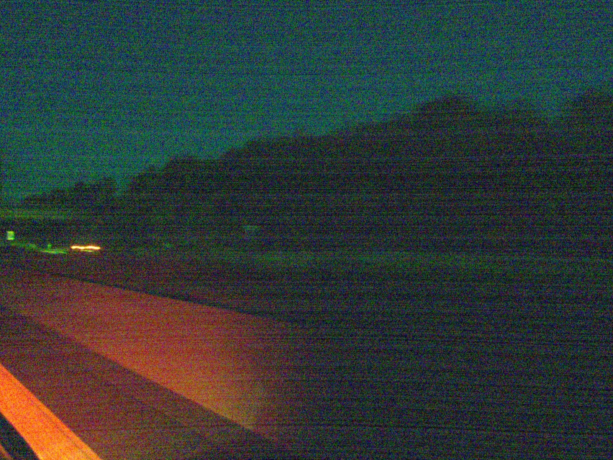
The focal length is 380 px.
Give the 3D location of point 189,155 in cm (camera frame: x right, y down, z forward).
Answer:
(-1910, -1180, 6192)

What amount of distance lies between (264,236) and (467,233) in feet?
66.4

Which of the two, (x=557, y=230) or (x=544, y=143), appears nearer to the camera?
(x=557, y=230)

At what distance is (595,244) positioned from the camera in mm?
22172

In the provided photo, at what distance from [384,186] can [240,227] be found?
51.9 ft

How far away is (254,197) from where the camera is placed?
4495 cm

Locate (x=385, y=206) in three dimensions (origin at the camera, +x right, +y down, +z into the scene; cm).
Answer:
(629, -180, 3054)

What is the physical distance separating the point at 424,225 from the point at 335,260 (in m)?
24.2

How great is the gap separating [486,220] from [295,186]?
19.7 m

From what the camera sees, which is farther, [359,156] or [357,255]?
[359,156]

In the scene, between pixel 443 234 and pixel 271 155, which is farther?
pixel 271 155

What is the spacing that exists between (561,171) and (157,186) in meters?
54.2

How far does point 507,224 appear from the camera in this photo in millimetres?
26347

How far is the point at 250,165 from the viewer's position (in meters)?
51.6

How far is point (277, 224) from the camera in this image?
37153 millimetres

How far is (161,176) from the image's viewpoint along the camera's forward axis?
6526cm

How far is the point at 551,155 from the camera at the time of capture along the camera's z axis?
24.7m

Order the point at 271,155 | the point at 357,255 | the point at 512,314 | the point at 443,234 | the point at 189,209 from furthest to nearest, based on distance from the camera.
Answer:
the point at 189,209 > the point at 271,155 > the point at 443,234 > the point at 357,255 > the point at 512,314

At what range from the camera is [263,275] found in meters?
17.3

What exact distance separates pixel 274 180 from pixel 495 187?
2405 cm

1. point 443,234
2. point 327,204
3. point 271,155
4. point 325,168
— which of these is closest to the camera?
point 443,234

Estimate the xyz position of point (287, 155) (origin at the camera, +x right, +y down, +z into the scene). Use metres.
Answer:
(-2.08, -7.80, 41.13)

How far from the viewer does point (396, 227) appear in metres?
29.4
